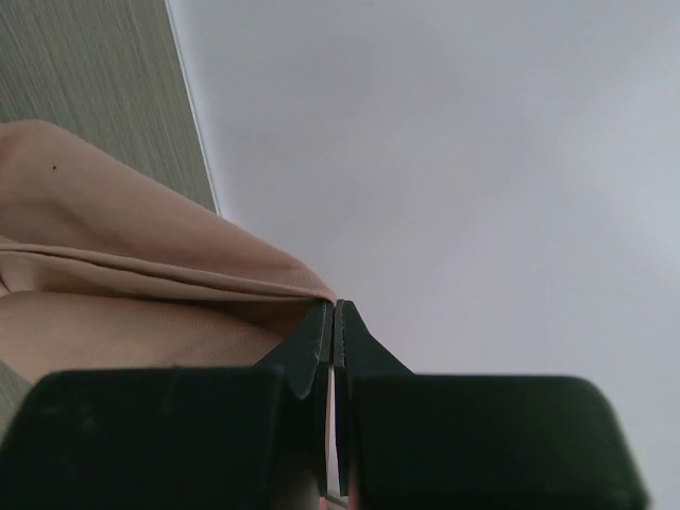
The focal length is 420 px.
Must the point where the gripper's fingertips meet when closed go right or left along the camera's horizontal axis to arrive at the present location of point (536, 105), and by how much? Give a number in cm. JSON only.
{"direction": "right", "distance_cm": 15.5}

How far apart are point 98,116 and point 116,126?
1.9cm

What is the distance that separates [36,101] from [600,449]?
1.470 feet

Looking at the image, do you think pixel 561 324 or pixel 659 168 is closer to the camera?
pixel 659 168

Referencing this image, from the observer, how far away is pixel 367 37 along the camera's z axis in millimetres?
366

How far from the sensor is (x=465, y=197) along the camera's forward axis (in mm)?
381

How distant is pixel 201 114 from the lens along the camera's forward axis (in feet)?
1.620

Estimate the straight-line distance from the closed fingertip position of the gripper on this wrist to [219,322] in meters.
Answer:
0.049

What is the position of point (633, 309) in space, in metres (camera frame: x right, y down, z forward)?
(0.248, 0.047, 0.349)

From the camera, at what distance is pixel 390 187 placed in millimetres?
415

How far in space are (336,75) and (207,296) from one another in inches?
11.91

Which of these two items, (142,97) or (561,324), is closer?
(561,324)

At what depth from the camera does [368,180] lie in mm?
424

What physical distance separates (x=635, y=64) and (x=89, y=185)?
0.353 meters

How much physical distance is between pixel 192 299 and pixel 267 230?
0.359 metres

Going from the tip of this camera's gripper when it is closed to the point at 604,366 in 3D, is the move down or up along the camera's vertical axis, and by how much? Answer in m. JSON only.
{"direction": "down", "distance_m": 0.085}

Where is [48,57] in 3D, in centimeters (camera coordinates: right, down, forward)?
(-25.2, -16.9, 35.4)

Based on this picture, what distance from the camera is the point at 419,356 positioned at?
0.484 meters

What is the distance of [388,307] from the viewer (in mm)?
478

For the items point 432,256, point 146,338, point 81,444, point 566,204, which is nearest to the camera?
point 81,444

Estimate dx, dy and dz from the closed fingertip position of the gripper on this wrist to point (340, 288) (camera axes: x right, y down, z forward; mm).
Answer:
(2, 23, 352)

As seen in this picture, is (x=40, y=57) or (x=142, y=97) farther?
(x=142, y=97)

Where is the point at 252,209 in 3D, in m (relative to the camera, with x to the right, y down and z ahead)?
(-0.112, -0.056, 0.521)

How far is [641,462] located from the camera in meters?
0.400

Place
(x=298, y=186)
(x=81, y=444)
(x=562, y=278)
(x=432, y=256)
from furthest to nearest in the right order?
(x=298, y=186) > (x=432, y=256) > (x=562, y=278) > (x=81, y=444)

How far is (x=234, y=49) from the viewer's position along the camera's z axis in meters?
0.439

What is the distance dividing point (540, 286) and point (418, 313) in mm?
132
